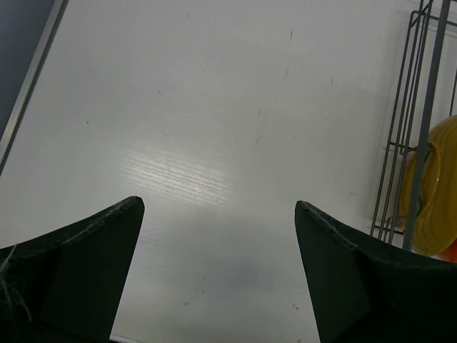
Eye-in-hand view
the yellow plate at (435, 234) L/R of the gripper - right
lateral gap from the gripper to the dish rack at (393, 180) - right: 22 cm
forward reach from fingertips to the dish rack - 15 cm
